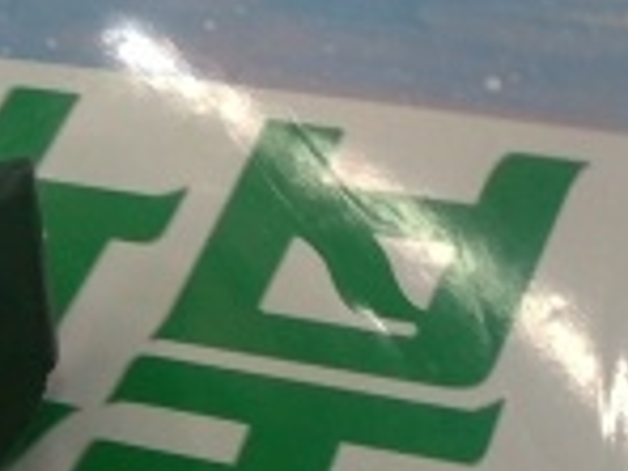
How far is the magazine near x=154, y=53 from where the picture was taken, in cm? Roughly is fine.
~12 centimeters
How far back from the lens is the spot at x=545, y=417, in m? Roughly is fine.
~0.09 meters
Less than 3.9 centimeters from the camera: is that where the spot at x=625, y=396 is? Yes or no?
no
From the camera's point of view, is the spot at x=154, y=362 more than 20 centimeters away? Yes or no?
no
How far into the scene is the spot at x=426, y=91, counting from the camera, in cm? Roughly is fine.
~11 centimeters
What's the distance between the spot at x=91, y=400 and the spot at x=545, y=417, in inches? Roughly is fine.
~2 inches
